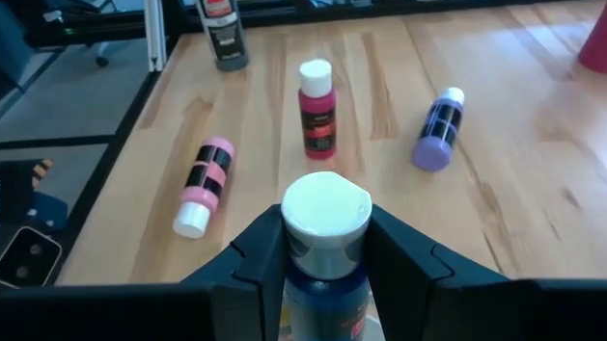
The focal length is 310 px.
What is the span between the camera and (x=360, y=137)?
342mm

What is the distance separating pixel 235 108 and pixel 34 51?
114.69 inches

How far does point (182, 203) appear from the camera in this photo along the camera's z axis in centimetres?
27.2

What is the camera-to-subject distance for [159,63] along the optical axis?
1.535 ft

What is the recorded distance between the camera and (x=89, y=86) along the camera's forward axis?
2026 millimetres

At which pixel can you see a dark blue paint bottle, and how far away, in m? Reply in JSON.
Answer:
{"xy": [325, 284], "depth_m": 0.096}

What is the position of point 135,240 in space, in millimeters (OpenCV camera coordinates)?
(-152, 63, 283)

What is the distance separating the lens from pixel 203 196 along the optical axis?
0.898 ft

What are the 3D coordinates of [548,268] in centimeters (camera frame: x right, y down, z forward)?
(18.5, 7.4, 23.7)

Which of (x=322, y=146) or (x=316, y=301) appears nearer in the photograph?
(x=316, y=301)

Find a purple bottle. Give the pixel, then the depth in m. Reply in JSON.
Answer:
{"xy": [437, 131], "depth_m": 0.293}

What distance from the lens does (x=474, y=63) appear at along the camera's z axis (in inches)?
16.12

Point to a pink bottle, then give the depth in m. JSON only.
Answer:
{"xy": [206, 184], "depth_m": 0.280}

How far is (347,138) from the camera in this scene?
343mm

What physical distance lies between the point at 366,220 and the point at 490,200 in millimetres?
239

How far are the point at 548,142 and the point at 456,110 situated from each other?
9.9cm

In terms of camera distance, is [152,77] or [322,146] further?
[152,77]

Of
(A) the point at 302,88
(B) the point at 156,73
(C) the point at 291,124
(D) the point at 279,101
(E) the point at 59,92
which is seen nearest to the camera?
(A) the point at 302,88

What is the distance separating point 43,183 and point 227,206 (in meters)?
1.676

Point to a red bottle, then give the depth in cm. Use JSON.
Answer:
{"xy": [317, 111], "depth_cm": 27.8}

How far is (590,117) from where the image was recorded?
33.0cm
